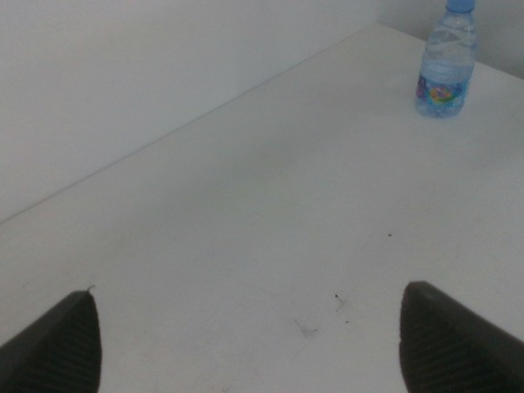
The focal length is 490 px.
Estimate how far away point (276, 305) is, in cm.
50.7
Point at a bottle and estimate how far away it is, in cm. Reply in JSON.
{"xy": [452, 44], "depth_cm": 60.1}
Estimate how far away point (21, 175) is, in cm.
61.9
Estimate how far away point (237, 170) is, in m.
0.653
